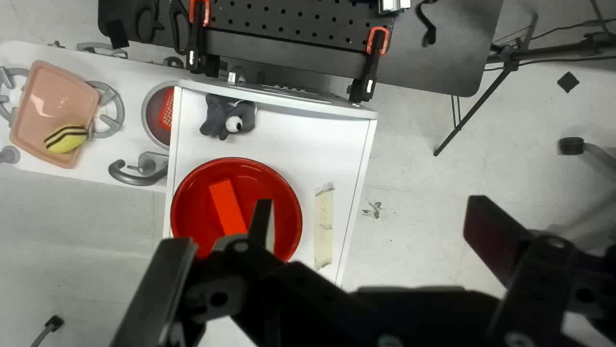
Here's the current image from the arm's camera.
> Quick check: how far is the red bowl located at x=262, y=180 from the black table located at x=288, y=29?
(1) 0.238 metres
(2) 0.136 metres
1
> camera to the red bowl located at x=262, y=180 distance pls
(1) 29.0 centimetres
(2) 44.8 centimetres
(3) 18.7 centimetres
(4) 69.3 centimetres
2
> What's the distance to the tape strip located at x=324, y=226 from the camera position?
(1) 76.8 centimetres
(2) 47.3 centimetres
2
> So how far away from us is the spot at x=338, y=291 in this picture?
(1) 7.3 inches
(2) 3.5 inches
2
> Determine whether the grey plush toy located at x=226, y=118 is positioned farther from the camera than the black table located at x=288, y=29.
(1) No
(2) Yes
1
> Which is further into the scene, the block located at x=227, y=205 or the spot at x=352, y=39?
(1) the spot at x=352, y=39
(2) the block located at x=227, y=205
1
